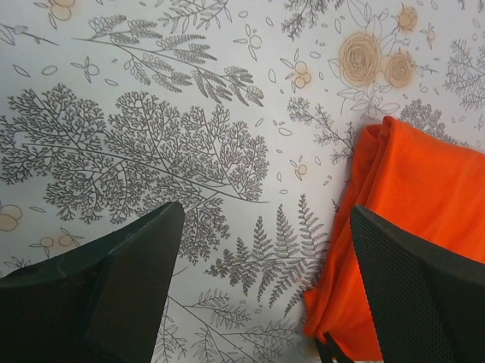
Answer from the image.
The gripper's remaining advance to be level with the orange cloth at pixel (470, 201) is 0.089 m.
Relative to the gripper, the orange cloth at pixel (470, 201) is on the right.
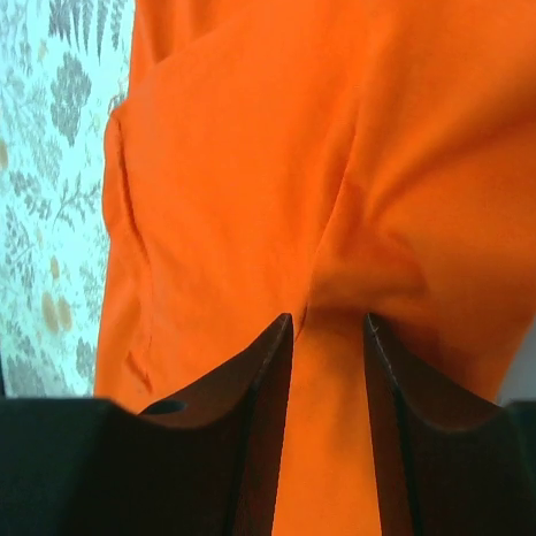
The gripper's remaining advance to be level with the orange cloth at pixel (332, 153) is 0.044 m.
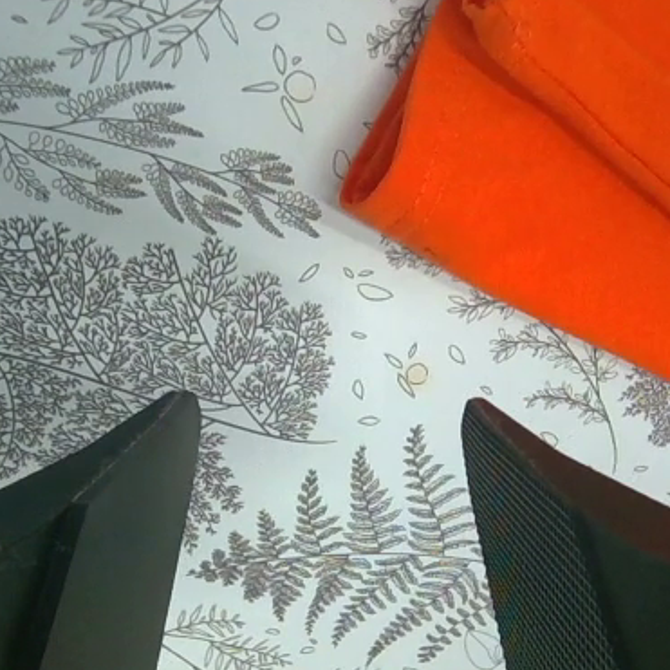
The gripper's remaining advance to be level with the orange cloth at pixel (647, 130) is 0.090 m.
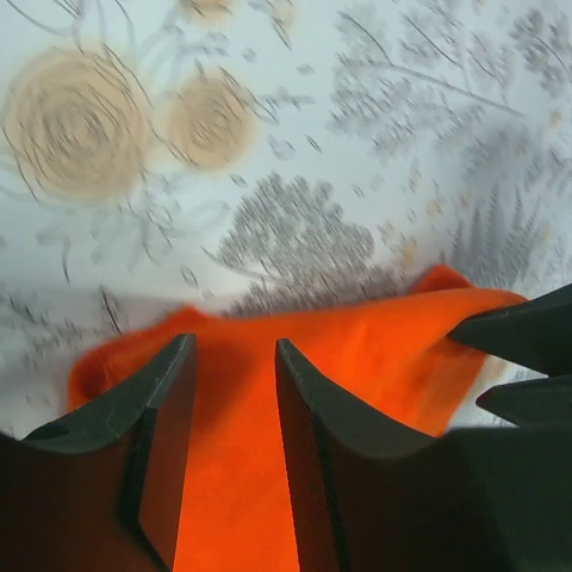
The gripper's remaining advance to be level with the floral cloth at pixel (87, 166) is 0.026 m.
